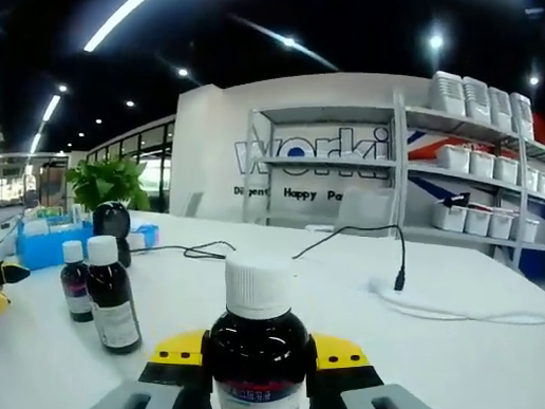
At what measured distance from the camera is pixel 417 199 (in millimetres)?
2052

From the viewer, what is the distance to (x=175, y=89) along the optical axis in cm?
328.5

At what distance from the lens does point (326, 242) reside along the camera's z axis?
2.389ft

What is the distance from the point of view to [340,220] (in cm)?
167.4

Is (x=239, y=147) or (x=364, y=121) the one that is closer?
(x=364, y=121)

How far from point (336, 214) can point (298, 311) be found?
2322 millimetres

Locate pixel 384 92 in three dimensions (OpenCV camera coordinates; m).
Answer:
(1.335, -1.371, 2.197)

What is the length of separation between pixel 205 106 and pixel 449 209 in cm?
324.5

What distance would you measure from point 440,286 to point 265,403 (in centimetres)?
44.4

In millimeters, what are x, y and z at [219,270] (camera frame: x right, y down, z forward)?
(-106, 129, 423)

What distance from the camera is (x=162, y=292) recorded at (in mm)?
299

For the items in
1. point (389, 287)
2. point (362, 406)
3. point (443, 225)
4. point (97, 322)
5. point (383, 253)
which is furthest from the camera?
point (443, 225)

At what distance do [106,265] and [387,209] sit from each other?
1695 millimetres

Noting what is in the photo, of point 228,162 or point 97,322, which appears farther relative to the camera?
point 228,162

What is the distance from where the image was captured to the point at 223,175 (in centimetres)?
310.0

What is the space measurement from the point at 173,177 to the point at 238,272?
3.55 metres

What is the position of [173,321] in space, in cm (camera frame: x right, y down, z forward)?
(-12.0, 14.0, 22.5)

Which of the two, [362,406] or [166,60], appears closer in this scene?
[362,406]

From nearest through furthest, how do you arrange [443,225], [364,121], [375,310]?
[375,310] → [443,225] → [364,121]

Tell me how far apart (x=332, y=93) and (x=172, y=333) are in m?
2.86

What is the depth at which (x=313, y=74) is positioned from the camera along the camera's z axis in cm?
256.7

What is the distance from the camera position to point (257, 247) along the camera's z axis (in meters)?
0.62

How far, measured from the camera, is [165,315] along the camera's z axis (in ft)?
0.77
